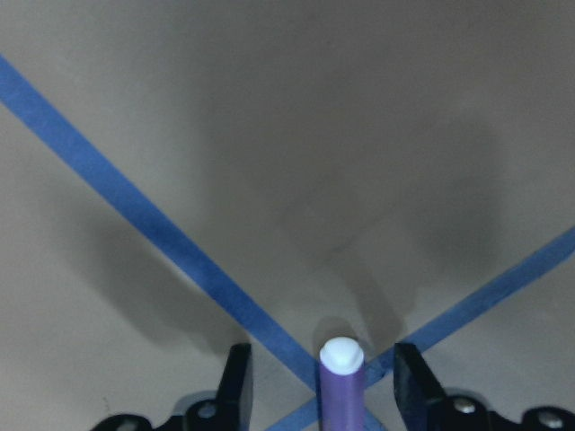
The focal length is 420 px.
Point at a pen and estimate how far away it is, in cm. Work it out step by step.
Position in the image: (341, 385)
Edges: (319, 383), (364, 383)
Apparent size = 364 - 319 = 45 px
Actual size ~ 1.6 cm
Depth = focal length * actual size / apparent size = 420 * 1.6 / 45 = 14.9 cm
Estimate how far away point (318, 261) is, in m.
0.139
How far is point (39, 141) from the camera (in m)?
0.120
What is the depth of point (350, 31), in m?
0.113
